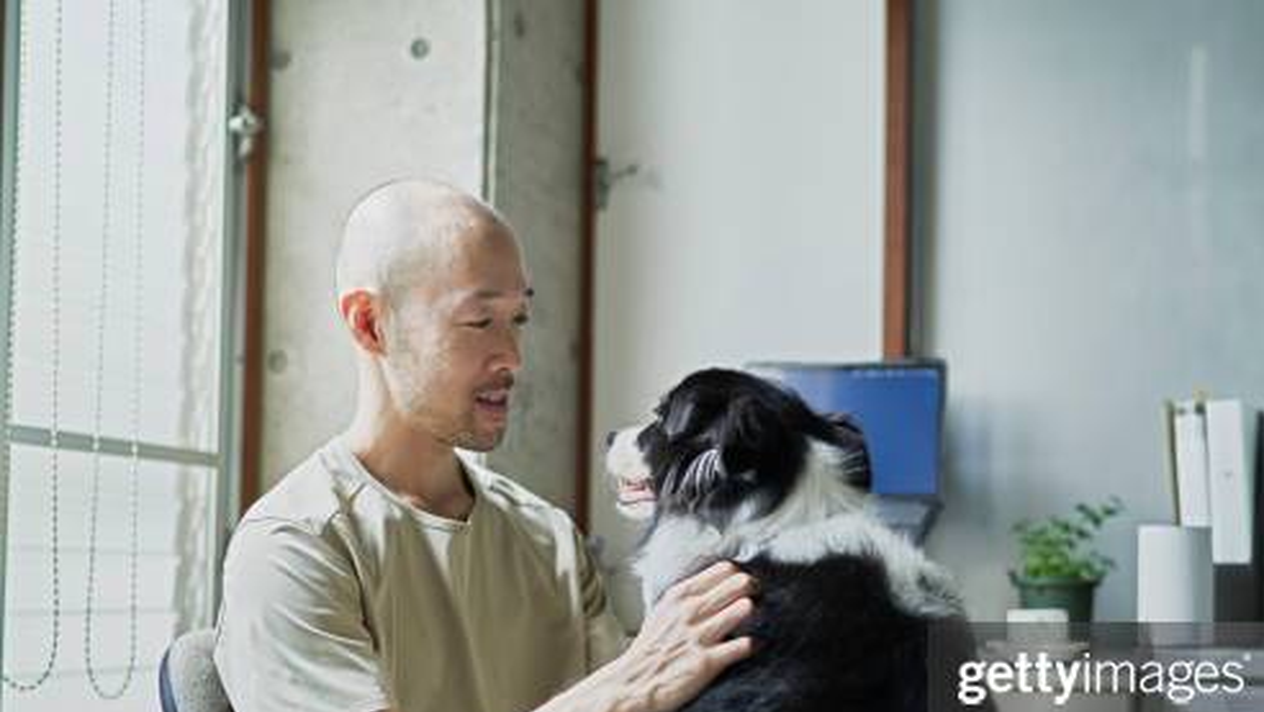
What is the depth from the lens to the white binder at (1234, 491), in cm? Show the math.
Edge pixels: (1230, 398), (1235, 565)
Actual size across the line of sight ~ 28.1 cm
Size in pixels = sqrt((1235 - 1230)**2 + (565 - 398)**2) = 167 px
Focal length ~ 1260 px
Distance from the camera = focal length * actual size / size in pixels = 1260 * 28.1 / 167 = 212.0 cm
